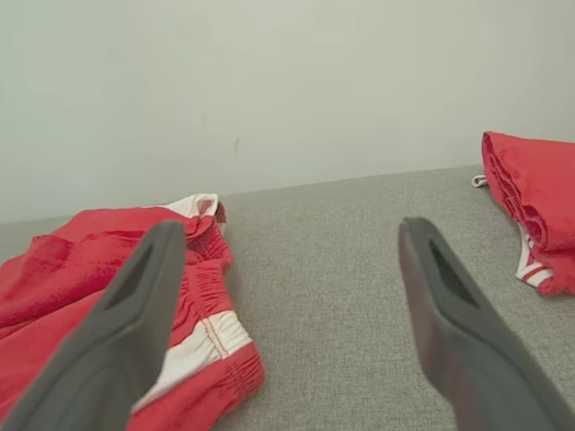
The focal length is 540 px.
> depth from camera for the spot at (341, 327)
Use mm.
295 millimeters.
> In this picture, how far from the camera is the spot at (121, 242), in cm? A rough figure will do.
33 centimeters.
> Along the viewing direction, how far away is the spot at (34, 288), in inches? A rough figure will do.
13 inches.
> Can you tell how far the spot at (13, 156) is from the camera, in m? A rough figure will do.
0.70 meters.
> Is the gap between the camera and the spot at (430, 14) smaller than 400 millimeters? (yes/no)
No.
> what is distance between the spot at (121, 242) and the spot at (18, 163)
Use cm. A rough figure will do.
45 centimeters.
